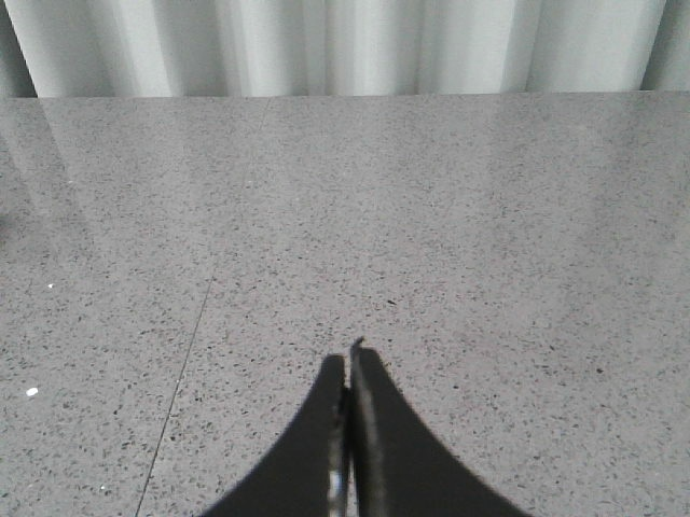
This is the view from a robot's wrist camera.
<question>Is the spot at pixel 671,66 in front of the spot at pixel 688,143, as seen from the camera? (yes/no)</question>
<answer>no</answer>
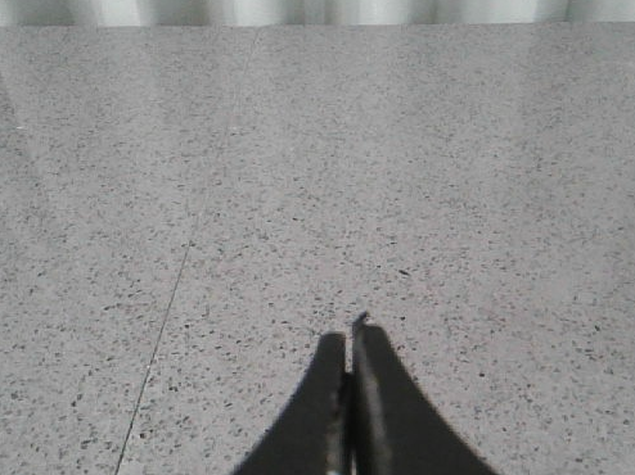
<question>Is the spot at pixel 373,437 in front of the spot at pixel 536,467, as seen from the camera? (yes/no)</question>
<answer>yes</answer>
